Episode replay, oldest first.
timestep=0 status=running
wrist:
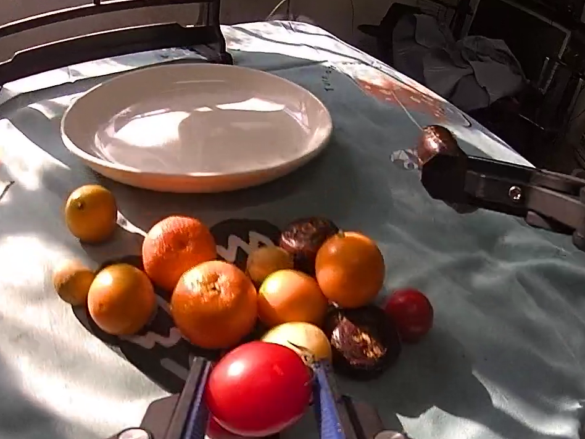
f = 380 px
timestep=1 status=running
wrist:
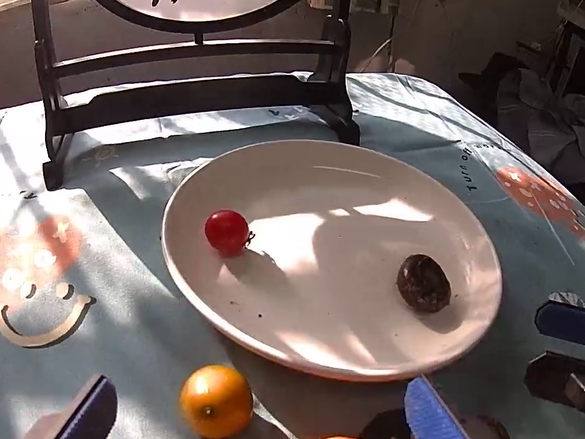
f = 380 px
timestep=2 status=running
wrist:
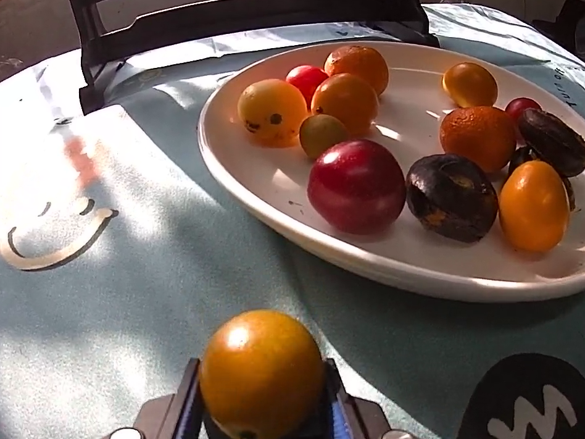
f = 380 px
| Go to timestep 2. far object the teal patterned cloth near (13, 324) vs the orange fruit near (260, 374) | the teal patterned cloth |
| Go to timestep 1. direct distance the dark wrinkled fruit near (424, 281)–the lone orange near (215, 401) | 16.0 cm |
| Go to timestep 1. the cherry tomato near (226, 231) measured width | 3.5 cm |
